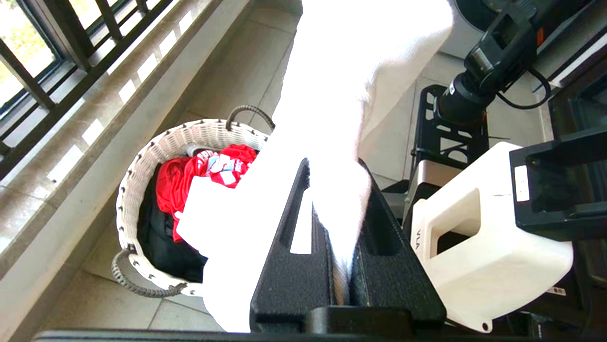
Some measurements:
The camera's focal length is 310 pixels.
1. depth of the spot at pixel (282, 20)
144.0 cm.
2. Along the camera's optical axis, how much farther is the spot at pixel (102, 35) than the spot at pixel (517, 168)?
49.0 cm.
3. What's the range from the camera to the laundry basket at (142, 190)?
67.8 cm.
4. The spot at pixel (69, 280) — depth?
82.4 cm.
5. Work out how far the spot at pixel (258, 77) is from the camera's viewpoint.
124.4 cm.
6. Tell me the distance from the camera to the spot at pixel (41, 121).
66.9 cm.
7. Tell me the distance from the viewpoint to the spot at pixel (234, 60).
127.5 cm.
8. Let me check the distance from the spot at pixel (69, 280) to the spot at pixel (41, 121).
43.4 cm.
